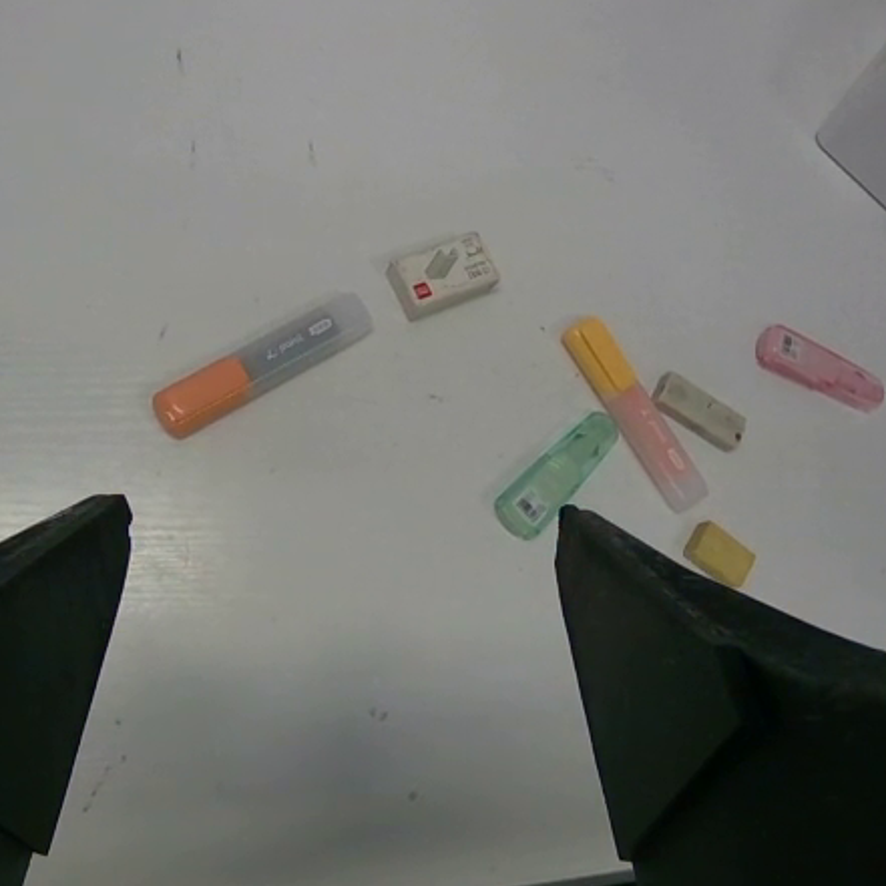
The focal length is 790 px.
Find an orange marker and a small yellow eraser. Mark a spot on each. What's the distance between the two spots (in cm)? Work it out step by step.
Orange marker: pixel (296, 344), depth ≈ 39.3 cm
Small yellow eraser: pixel (716, 553), depth ≈ 42.1 cm
Difference in the image plane ≈ 24.7 cm
Depth difference = 42.1 - 39.3 = 2.8 cm
Distance = √(difference in the image plane² + depth difference²) = √(24.7² + 2.8²) = 24.9 cm
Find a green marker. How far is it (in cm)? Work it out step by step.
Location: (551, 483)
Edge pixels: (540, 456), (575, 491)
Size in pixels = √((575 - 540)² + (491 - 456)²) = 49 px
Actual size ≈ 2.6 cm
Distance = focal length · actual size / size in pixels = 790 · 2.6 / 49 = 41.9 cm
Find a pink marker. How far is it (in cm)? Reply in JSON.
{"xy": [792, 354], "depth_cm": 46.2}
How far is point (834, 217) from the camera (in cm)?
51.1
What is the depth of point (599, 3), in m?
0.509
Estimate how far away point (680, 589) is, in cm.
9.9
